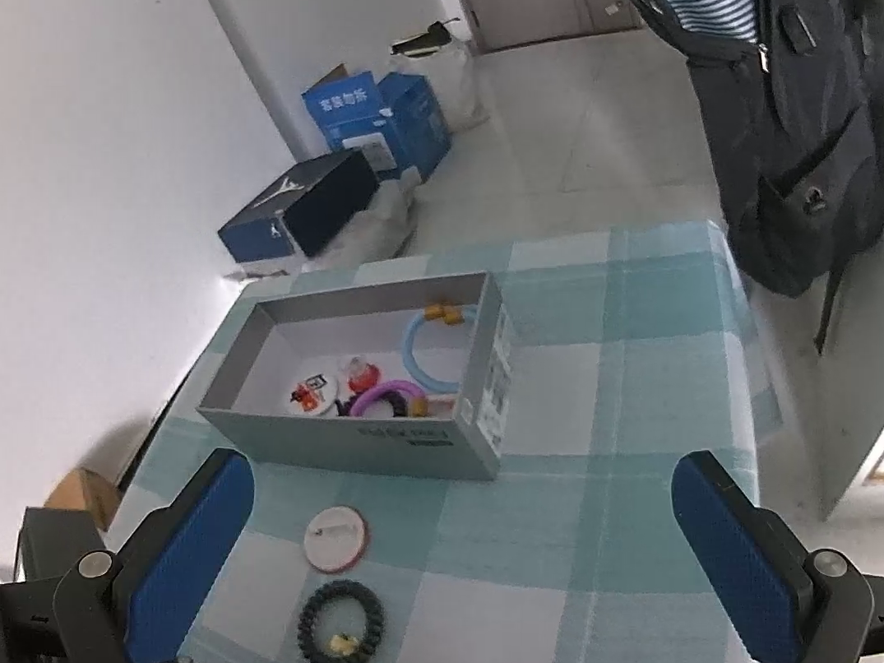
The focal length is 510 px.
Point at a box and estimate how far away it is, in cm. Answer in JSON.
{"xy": [298, 335], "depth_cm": 36.1}
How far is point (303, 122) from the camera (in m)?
1.441
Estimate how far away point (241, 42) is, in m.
1.199
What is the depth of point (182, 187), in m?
1.066
